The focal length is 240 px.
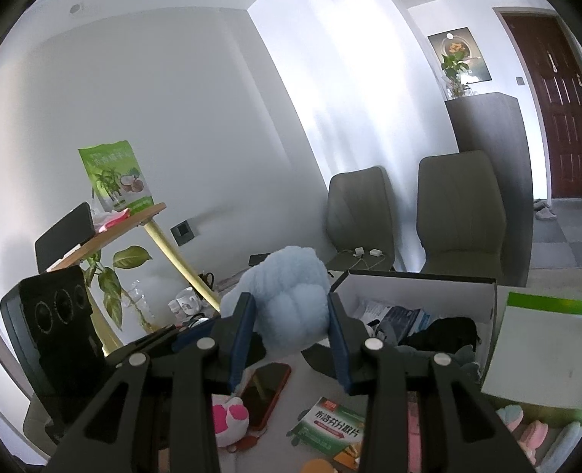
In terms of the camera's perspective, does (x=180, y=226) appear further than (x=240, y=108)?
No

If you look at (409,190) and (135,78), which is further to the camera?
(409,190)

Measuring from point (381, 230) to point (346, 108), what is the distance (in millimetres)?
716

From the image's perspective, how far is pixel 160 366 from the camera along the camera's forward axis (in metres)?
0.064

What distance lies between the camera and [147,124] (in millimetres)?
773

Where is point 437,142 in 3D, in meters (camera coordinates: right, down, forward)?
(0.740, -0.476, 0.935)

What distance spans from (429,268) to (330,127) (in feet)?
3.138

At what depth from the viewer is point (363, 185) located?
1238 mm

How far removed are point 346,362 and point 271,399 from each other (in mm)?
398

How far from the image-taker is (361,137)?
1.186m

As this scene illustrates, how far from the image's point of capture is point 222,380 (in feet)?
0.199

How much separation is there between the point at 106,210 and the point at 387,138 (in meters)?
1.256

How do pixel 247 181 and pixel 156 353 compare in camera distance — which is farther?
pixel 247 181

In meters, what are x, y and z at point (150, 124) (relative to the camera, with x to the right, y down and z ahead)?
(-0.598, -0.480, 0.781)

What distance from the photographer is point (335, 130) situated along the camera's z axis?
4.107 ft

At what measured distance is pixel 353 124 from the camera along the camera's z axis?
3.854ft

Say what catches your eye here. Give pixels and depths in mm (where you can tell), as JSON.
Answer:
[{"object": "plush", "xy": [288, 289], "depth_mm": 118}, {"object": "medicine box", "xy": [330, 426], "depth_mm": 263}, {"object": "open dark box", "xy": [421, 277], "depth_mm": 376}, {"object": "green-and-white lid", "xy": [535, 334]}, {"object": "red phone", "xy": [265, 391], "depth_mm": 385}]

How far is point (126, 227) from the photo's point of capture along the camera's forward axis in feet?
0.973
